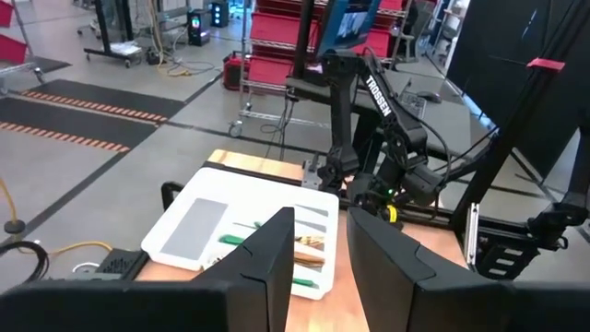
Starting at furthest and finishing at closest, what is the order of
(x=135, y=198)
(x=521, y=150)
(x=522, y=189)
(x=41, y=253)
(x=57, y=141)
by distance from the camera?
(x=521, y=150)
(x=522, y=189)
(x=57, y=141)
(x=135, y=198)
(x=41, y=253)

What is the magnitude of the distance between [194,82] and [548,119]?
3.793m

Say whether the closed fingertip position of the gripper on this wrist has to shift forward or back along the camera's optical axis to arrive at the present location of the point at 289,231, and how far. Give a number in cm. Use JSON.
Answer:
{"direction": "back", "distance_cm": 2.6}

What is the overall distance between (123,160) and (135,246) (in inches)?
34.90

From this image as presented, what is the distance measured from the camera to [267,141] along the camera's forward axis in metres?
2.756

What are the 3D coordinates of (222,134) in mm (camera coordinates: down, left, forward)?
(-322, 689, 2759)

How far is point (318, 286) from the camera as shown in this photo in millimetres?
609

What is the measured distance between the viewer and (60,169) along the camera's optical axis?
2.040 metres

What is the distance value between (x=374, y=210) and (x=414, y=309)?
0.617 metres

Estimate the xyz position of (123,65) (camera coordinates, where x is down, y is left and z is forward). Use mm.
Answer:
(-1313, 2209, 3776)

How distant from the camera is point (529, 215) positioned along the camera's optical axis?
2.398m

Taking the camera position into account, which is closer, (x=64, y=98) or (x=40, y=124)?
(x=40, y=124)

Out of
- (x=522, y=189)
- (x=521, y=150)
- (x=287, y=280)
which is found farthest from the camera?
(x=521, y=150)

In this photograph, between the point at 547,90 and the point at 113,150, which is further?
the point at 113,150

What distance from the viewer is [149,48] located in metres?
4.200

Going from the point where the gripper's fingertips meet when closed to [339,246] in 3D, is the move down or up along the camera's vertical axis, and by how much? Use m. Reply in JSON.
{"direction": "down", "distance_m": 0.169}

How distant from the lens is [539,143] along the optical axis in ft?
9.455

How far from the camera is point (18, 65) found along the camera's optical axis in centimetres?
286.5

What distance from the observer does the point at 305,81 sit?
127.3cm

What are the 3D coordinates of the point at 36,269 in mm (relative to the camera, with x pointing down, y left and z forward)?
(464, 1201, 1362)

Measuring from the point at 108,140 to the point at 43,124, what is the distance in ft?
1.966

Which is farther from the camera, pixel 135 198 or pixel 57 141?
pixel 57 141

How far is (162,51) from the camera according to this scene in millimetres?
4265

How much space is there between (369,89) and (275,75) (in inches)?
80.76

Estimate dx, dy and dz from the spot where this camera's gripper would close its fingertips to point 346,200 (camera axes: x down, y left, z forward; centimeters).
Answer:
(7.0, -12.8, 73.9)

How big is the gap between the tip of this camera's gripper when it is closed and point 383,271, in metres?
0.039

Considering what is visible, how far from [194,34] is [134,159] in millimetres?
3546
